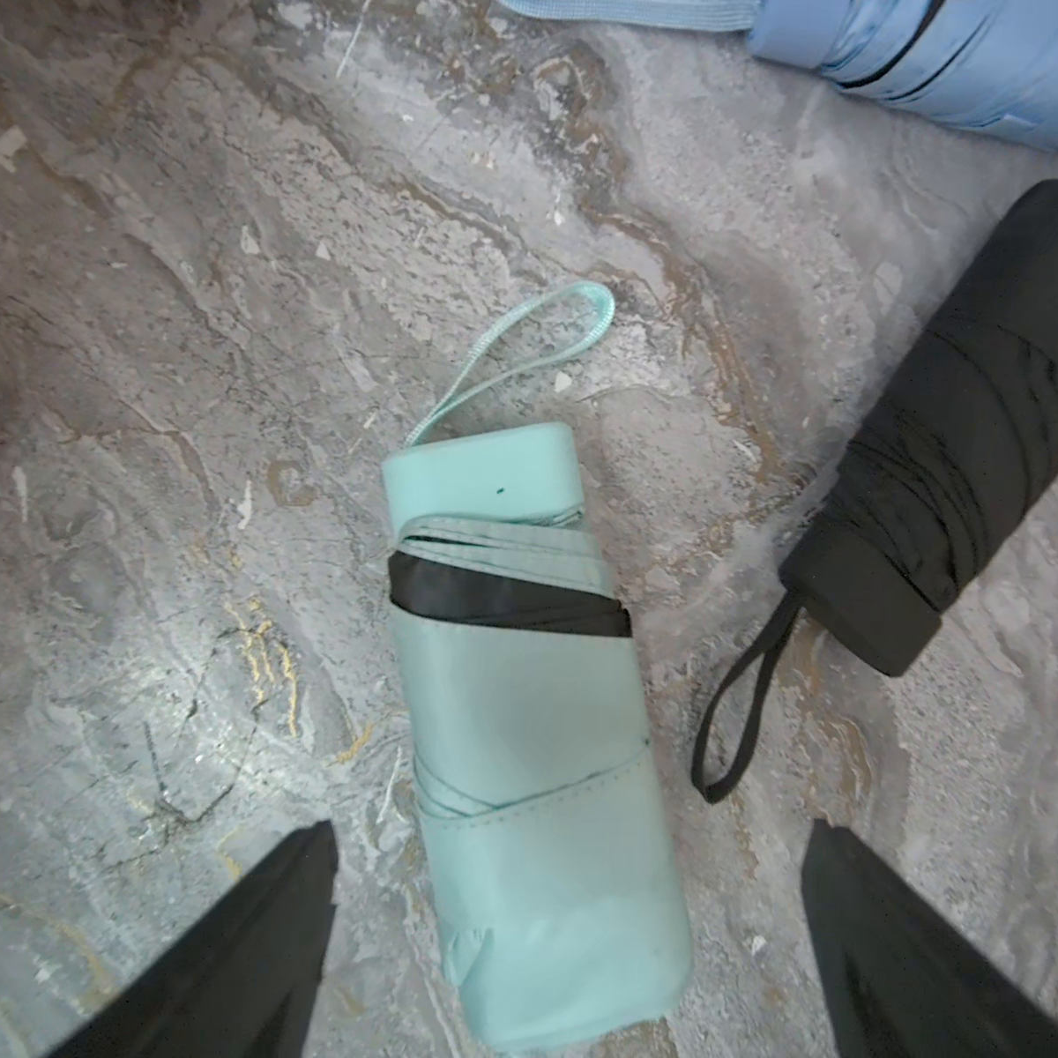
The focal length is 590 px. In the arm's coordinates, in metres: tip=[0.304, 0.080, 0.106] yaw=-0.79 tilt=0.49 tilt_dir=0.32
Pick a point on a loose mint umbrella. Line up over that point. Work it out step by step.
Loose mint umbrella: pixel (540, 777)
Spot straight below the gripper: (525, 721)
Offset right in the picture ≈ 0.004 m
Offset up in the picture ≈ -0.014 m
Picture right, in the arm's axes = (cos(yaw), sin(yaw)) = (cos(-0.79), sin(-0.79)) = (0.704, -0.710)
Picture up, in the arm's axes = (-sin(yaw), cos(yaw)) = (0.710, 0.704)
Move = offset right × picture right + offset up × picture up = 0.004 × (0.704, -0.710) + (-0.014) × (0.710, 0.704) = (-0.007, -0.013) m
Goal = tip + move = (0.304, 0.080) + (-0.007, -0.013) = (0.297, 0.067) m
Length of the move = √((-0.007)² + (-0.013)²) = 0.015 m
Already lined up (within 0.02 m)? 0.015 < 0.02, so yes
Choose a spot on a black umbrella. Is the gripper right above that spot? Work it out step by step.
Black umbrella: pixel (989, 441)
Spot straight below the gripper: (525, 721)
Offset right in the picture ≈ 0.146 m
Offset up in the picture ≈ 0.072 m
Picture right, in the arm's axes = (cos(yaw), sin(yaw)) = (cos(-0.79), sin(-0.79)) = (0.704, -0.710)
Picture up, in the arm's axes = (-sin(yaw), cos(yaw)) = (0.710, 0.704)
Move = offset right × picture right + offset up × picture up = 0.146 × (0.704, -0.710) + 0.072 × (0.710, 0.704) = (0.154, -0.053) m
Goal = tip + move = (0.304, 0.080) + (0.154, -0.053) = (0.458, 0.027) m
Length of the move = √(0.154² + (-0.053)²) = 0.163 m
Lined up (within 0.02 m)? 0.163 ≥ 0.02, so no
